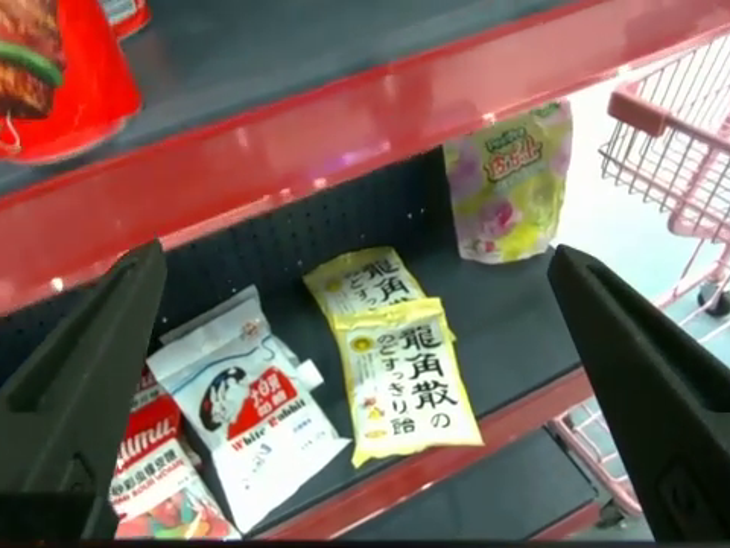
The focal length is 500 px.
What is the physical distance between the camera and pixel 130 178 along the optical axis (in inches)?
7.49

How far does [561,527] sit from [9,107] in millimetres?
950

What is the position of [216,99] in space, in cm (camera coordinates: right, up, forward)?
(-6.1, 7.1, 20.1)

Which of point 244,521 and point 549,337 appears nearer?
point 244,521

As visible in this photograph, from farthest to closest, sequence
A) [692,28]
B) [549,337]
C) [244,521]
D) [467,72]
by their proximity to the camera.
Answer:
[549,337] → [244,521] → [692,28] → [467,72]

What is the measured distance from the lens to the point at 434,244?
2.379 feet

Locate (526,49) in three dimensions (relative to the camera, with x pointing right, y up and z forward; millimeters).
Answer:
(75, 104, 240)

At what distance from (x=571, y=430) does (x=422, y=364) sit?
48.8cm

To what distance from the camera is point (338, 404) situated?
554mm

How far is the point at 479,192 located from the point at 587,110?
16.5 cm

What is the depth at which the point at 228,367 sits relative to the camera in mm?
548

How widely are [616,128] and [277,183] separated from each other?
0.526 metres

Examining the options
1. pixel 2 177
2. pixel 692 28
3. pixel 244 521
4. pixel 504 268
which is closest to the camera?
pixel 2 177

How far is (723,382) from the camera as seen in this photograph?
3.41 inches

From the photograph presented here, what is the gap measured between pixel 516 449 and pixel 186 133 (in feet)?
2.856

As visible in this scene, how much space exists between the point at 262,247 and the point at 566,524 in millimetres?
682

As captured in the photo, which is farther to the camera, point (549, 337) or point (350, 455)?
point (549, 337)

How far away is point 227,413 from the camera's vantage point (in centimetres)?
51.5

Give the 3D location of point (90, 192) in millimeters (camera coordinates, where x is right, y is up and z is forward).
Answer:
(-107, 32, 186)

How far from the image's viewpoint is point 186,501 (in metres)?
0.474

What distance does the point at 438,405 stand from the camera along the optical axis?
20.77 inches

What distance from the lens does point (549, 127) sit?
63.6 cm

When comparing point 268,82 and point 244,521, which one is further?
point 244,521
